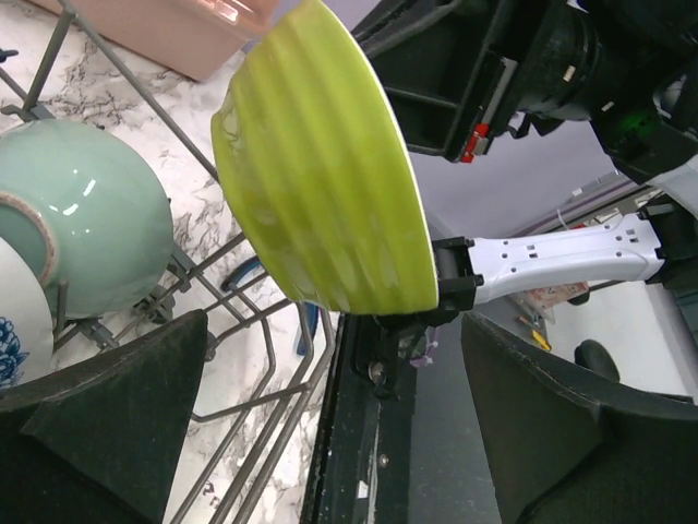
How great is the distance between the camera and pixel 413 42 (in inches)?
7.07

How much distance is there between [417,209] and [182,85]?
18.57 inches

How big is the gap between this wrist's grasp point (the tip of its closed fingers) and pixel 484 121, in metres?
0.121

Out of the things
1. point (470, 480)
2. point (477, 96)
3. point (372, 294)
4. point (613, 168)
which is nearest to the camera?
point (372, 294)

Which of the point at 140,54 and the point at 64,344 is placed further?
the point at 140,54

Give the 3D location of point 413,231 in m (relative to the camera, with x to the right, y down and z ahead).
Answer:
(0.016, -0.009, 0.113)

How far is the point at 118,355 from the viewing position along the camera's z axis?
0.334 ft

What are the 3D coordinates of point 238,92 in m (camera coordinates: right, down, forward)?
(-0.034, -0.052, 0.127)

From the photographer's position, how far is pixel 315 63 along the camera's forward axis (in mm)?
110

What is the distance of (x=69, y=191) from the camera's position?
0.212 m

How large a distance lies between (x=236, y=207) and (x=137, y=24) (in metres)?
0.399

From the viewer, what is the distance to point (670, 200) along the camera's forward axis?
448 millimetres

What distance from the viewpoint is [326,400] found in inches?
17.94

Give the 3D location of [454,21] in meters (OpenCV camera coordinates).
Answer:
(0.043, -0.104, 0.179)

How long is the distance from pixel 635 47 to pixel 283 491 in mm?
412

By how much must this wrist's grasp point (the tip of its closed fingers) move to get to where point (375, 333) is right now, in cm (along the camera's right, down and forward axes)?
(3.6, 6.5, 39.1)

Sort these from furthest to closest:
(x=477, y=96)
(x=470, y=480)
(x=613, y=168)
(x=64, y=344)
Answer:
1. (x=613, y=168)
2. (x=470, y=480)
3. (x=64, y=344)
4. (x=477, y=96)

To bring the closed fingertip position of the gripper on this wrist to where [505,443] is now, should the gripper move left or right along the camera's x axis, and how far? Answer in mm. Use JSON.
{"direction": "right", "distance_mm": 45}

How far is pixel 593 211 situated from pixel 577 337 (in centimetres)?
183.3

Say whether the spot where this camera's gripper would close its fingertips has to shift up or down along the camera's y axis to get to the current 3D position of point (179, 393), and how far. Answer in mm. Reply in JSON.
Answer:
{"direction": "down", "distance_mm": 18}

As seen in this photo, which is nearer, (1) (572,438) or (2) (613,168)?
(1) (572,438)

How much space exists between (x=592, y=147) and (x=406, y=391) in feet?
1.631

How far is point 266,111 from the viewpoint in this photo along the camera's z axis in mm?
115

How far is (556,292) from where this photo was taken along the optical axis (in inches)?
38.32

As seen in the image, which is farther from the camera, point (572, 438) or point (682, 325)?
point (682, 325)

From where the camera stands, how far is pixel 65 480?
7.6 cm

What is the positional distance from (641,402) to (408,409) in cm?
49.0
